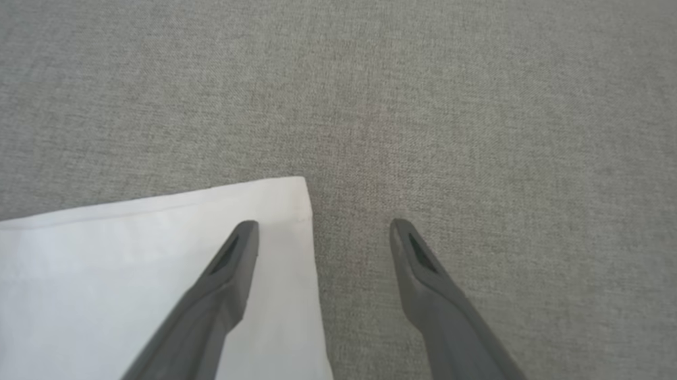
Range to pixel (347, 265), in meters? 0.114
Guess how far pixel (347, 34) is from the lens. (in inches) 5.9
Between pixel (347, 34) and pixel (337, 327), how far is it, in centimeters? 12.3
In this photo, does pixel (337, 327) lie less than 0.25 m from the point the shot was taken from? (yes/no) yes
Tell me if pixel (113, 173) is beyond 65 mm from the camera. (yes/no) yes
